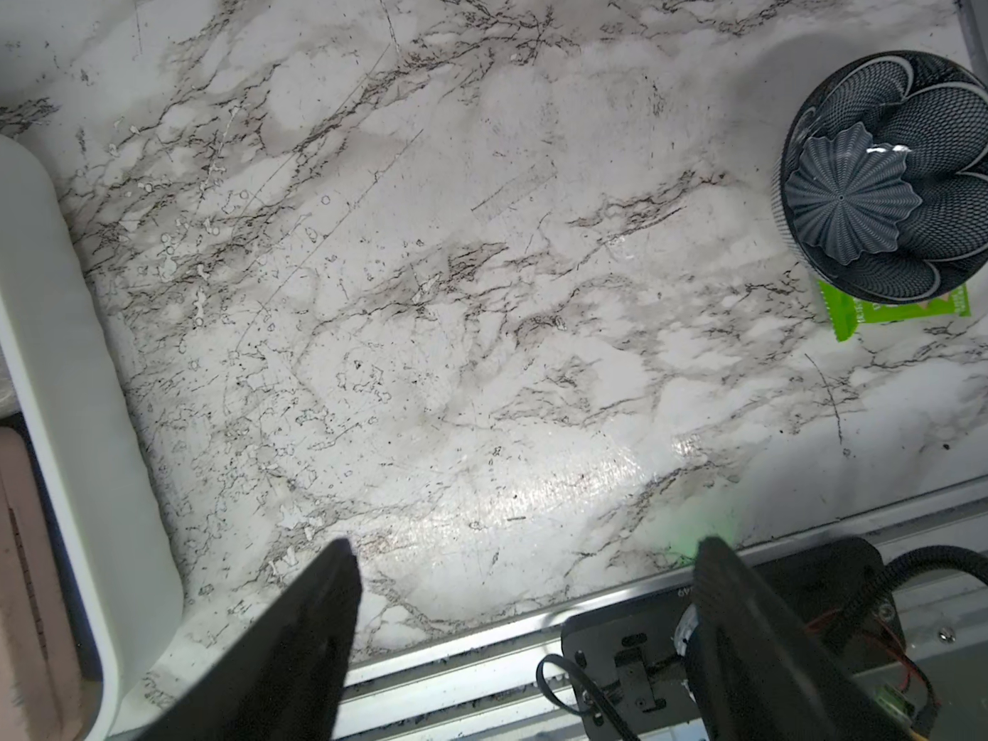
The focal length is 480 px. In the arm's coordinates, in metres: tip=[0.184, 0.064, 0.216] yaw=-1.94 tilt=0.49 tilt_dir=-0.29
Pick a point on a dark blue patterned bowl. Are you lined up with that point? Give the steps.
Dark blue patterned bowl: pixel (897, 176)
Spot straight below the gripper: (546, 398)
Error right in the picture ≈ 0.201 m
Error up in the picture ≈ 0.124 m
Picture right, in the arm's axes = (cos(yaw), sin(yaw)) = (cos(-1.94), sin(-1.94)) = (-0.361, -0.933)
Picture up, in the arm's axes = (-sin(yaw), cos(yaw)) = (0.933, -0.361)
Move = error right × picture right + error up × picture up = 0.201 × (-0.361, -0.933) + 0.124 × (0.933, -0.361) = (0.043, -0.232) m
Target = tip + move = (0.184, 0.064) + (0.043, -0.232) = (0.227, -0.168) m
Distance to move = √(0.043² + (-0.232)²) = 0.236 m
Lined up (within 0.02 m)? 0.236 ≥ 0.02, so no
